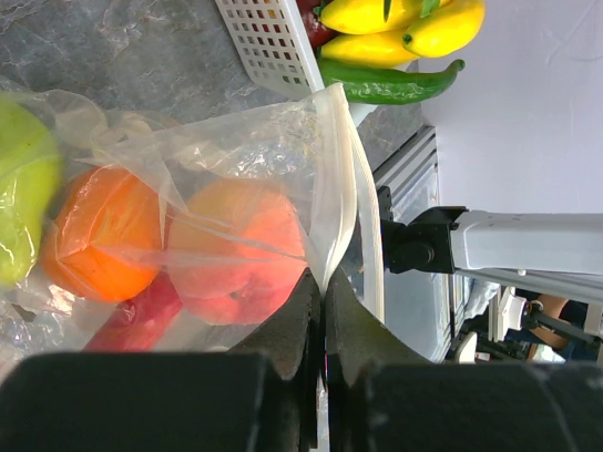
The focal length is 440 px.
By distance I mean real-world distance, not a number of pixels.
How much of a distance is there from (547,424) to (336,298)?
0.085 metres

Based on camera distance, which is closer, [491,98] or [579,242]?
[579,242]

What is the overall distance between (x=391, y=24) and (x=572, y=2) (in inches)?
15.59

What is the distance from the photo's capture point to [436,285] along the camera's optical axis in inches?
36.63

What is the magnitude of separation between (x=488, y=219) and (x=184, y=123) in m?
0.335

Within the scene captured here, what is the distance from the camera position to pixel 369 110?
0.371 metres

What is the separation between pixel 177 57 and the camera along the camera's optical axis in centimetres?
33.7

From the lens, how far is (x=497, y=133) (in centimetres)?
71.1

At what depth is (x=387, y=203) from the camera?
64.8cm

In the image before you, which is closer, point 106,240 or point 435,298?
point 106,240

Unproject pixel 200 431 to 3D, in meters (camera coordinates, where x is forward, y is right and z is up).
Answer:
(0.031, -0.007, -0.014)

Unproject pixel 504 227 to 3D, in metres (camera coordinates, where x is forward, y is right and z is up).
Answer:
(0.450, 0.217, -0.002)

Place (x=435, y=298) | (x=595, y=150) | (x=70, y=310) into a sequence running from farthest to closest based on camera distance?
(x=435, y=298) > (x=595, y=150) > (x=70, y=310)

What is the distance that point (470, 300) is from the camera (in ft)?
3.759

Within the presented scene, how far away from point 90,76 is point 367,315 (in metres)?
0.268

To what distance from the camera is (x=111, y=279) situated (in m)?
0.223

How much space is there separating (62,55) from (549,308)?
1.512 meters

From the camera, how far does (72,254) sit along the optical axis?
0.213 meters

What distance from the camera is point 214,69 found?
1.202 feet

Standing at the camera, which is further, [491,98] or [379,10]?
[491,98]

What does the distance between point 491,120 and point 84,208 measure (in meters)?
0.667

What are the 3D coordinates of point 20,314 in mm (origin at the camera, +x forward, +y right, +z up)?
(262, -164, -51)

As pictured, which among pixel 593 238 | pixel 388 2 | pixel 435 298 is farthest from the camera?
pixel 435 298
